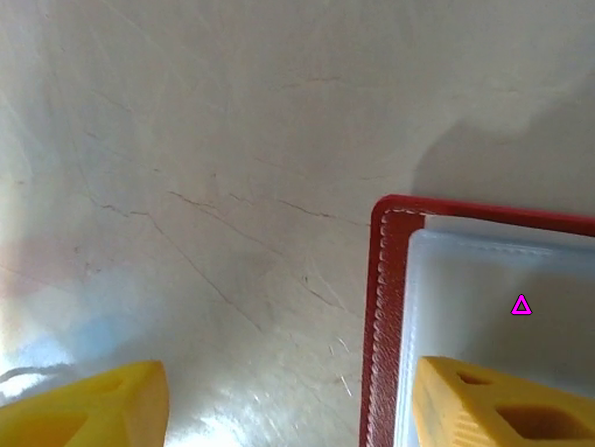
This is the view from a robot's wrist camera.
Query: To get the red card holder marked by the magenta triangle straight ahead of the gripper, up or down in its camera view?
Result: up
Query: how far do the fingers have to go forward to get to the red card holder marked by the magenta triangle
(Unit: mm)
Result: approx. 9 mm
